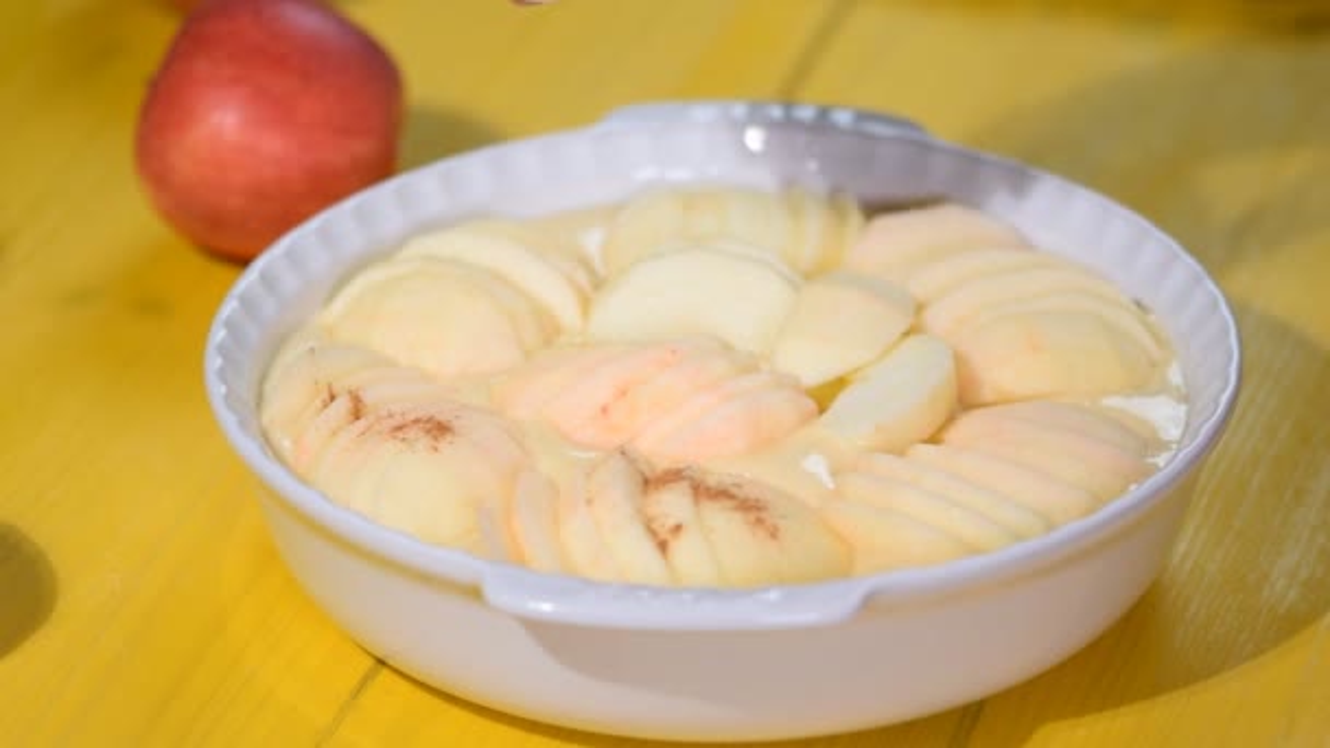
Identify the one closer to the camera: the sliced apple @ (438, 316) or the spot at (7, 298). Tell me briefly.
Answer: Going with the sliced apple @ (438, 316).
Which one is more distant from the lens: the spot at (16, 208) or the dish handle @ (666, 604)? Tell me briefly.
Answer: The spot at (16, 208) is further.
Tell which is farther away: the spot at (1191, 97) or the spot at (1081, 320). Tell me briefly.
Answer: The spot at (1191, 97) is more distant.
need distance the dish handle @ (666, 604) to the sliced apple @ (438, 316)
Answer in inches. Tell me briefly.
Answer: Somewhere around 6.9 in.
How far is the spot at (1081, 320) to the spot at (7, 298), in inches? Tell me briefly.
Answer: My estimate is 14.6 in.
